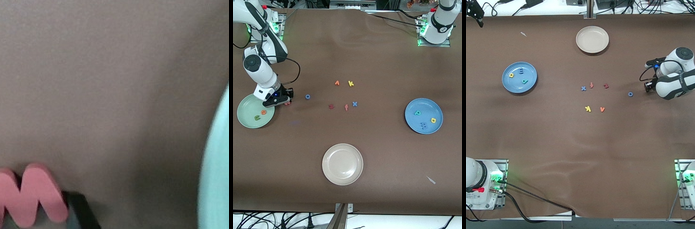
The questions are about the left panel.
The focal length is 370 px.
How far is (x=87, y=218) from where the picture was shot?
138 mm

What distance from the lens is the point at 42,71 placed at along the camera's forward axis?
0.487ft

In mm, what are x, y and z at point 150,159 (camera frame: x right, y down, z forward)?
(14, 18, 157)

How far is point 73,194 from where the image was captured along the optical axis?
6.18 inches

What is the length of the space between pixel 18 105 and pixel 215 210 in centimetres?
8.4

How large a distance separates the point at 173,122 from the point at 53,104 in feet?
0.160

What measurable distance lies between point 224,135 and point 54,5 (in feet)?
0.263

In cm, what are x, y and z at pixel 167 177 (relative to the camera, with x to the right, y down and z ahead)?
(2.1, 2.5, 15.8)

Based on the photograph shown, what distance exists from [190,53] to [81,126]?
5.2 centimetres

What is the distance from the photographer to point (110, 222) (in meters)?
0.159

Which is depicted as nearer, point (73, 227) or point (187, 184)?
point (73, 227)

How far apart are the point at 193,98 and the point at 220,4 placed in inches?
1.53

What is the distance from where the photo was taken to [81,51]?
149 millimetres

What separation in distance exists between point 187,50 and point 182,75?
0.41 inches

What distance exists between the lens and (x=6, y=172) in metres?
0.147

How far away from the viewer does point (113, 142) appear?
0.508ft

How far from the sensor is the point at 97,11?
0.147 m

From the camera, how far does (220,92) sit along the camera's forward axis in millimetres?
156

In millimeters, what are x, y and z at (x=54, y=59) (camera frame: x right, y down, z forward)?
(-24, -22, 148)
